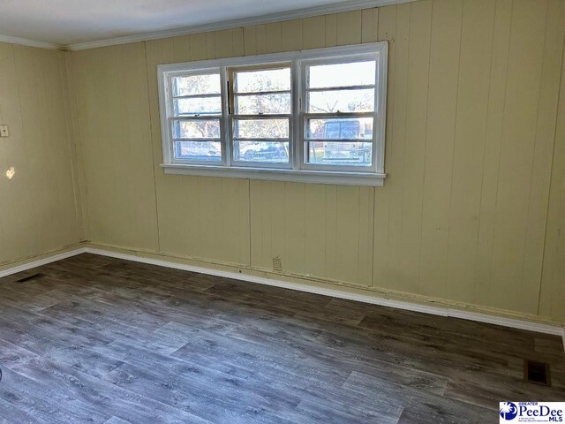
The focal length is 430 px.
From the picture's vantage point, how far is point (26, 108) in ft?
14.9

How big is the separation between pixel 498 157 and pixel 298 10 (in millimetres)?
1938

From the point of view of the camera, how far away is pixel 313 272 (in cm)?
390

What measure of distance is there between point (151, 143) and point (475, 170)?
320cm

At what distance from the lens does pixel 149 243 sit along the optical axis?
4824 millimetres

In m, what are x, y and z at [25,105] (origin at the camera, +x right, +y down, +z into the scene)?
(-2.74, -1.13, 4.54)

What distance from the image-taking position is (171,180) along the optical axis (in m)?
4.54

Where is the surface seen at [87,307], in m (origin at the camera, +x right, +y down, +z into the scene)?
(-1.66, 0.81, 3.62)

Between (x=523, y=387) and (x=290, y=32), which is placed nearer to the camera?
(x=523, y=387)

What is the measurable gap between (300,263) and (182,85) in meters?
2.17

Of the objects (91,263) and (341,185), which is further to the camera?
(91,263)

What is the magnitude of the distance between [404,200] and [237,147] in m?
1.68

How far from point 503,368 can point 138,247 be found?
3.83 m

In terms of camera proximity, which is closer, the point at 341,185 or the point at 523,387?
the point at 523,387

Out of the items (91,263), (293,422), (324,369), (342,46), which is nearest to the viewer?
(293,422)

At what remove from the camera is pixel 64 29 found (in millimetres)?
4059

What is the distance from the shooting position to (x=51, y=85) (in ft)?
15.7

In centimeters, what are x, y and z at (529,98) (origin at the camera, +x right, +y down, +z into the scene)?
(169, -77, 291)

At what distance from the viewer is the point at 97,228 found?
5195mm

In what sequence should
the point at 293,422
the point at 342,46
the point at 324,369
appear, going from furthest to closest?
the point at 342,46 > the point at 324,369 > the point at 293,422

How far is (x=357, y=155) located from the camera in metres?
3.58

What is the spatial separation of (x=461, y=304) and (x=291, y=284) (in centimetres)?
148

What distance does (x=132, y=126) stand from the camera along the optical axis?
4652 millimetres
